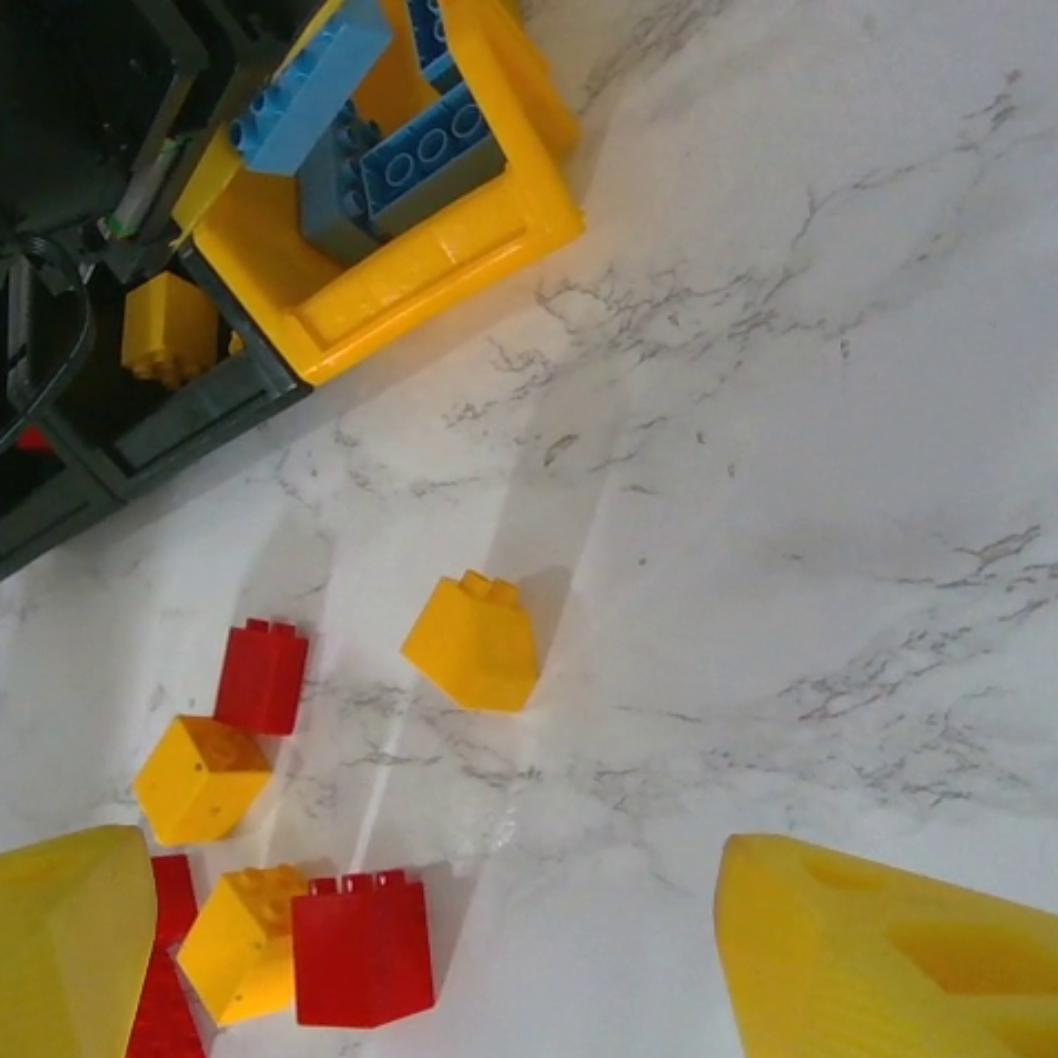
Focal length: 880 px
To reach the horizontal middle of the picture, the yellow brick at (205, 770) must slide right.
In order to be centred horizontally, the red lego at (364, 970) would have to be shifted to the right.
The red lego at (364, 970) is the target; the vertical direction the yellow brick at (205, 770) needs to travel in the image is down.
